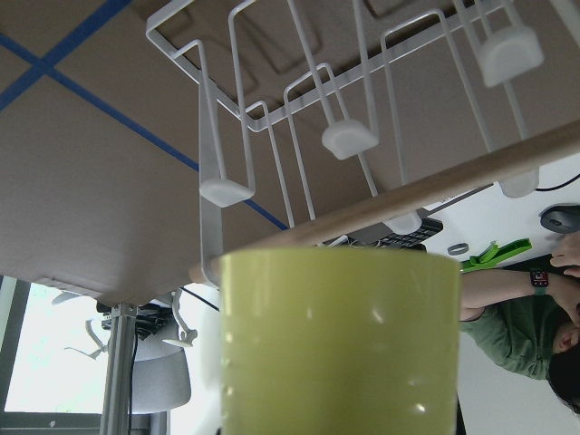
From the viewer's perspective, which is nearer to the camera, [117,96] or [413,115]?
[117,96]

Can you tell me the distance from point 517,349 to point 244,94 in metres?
1.113

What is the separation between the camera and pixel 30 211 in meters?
0.483

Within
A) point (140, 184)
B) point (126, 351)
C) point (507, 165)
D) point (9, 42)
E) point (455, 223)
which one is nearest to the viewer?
point (507, 165)

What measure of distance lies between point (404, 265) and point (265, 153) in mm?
334

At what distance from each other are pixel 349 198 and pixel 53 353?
6.555ft

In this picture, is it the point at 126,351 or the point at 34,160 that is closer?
the point at 34,160

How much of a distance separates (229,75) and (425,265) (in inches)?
10.81

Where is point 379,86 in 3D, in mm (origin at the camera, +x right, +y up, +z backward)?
(78, 114, -370)

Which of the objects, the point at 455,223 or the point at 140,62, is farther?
the point at 455,223

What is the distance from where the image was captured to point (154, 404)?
1.983m

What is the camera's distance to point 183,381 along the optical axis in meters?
2.075

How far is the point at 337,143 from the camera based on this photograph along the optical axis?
0.593 feet

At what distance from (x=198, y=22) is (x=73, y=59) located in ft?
0.333

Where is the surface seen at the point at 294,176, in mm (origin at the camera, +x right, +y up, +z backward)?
(3, 45, -474)

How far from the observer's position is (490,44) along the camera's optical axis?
0.144 m

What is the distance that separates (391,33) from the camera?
320 millimetres

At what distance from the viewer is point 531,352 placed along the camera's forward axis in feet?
3.724

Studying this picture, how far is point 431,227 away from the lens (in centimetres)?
82.1

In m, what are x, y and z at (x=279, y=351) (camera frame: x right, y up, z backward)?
(-0.003, -0.037, -0.114)

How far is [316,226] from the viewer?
224 millimetres

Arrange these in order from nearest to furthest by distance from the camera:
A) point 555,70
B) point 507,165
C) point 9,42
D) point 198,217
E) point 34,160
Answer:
point 507,165 < point 9,42 < point 555,70 < point 34,160 < point 198,217

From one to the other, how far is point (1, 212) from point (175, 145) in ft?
0.782
